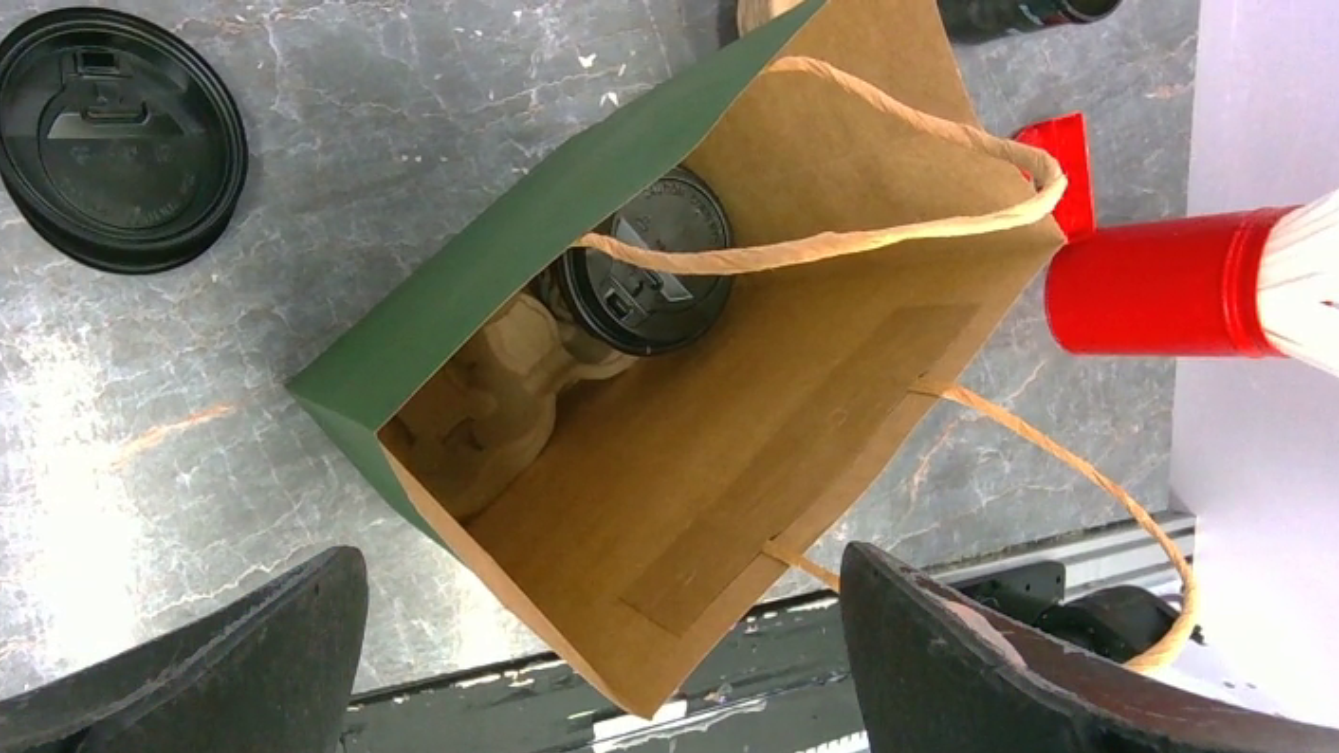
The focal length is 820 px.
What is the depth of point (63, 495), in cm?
38.7
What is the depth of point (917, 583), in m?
0.119
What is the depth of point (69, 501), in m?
0.388
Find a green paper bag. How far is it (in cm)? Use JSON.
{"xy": [712, 456], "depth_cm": 31.1}
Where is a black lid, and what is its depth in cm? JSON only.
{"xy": [114, 128], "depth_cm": 33.0}
